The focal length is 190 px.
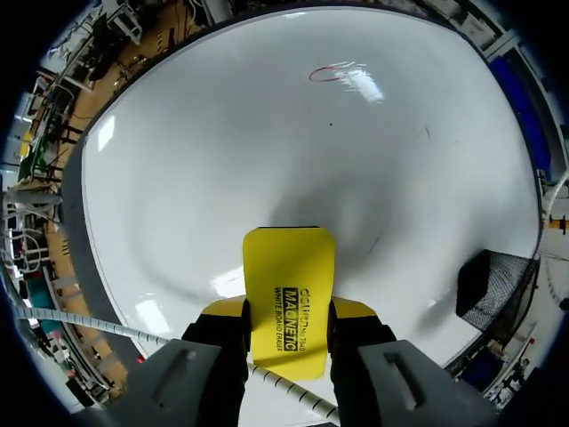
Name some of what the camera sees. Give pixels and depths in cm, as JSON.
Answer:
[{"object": "yellow eraser", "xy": [289, 268], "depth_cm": 9.0}]

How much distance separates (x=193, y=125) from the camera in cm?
14.7

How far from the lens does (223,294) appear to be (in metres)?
0.15

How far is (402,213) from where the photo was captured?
0.14m

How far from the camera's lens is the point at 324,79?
141 millimetres

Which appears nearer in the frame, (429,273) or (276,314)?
(276,314)

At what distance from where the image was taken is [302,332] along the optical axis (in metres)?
0.09

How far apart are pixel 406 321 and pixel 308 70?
27.1 centimetres

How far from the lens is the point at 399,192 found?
141 millimetres

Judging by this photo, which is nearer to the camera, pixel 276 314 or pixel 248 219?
pixel 276 314

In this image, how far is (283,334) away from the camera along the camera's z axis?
0.287 feet

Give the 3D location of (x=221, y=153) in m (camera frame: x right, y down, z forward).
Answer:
(-0.057, -0.055, 0.146)

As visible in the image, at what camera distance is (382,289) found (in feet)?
0.47

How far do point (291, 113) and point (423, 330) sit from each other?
0.27 m

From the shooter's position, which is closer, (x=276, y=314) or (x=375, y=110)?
(x=276, y=314)

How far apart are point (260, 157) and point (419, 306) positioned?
210 millimetres

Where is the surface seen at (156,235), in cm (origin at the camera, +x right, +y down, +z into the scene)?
(-12.9, 1.7, 15.0)
